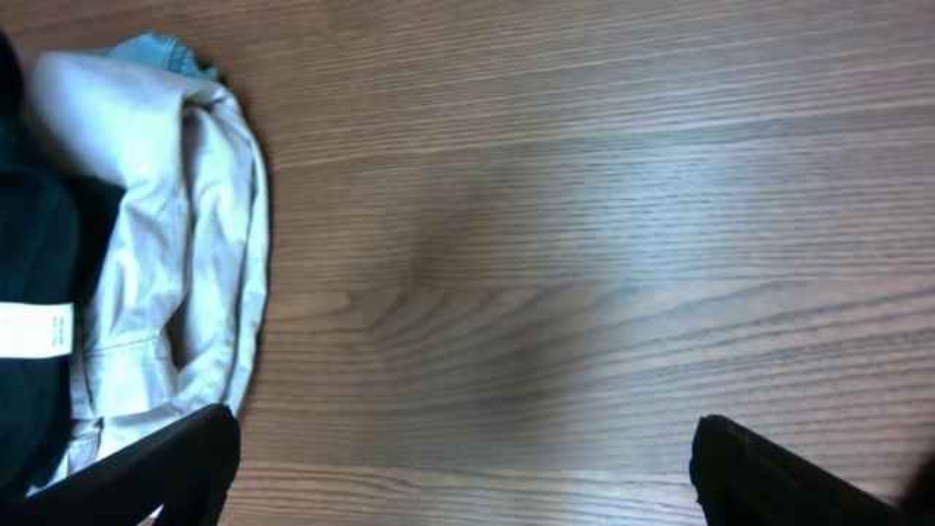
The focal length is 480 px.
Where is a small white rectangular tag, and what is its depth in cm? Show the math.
Position in the image: (37, 326)
Edge pixels: (37, 306), (37, 357)
Size in pixels = 357 − 306 = 51 px
Actual size ≈ 2.5 cm
Depth = focal length × actual size ÷ size in pixels = 480 × 2.5 ÷ 51 = 23.5 cm
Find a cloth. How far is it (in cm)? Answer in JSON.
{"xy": [143, 124], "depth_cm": 25.6}
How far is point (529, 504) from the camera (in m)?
0.312
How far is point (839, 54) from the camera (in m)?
0.260
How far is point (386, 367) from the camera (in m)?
0.322
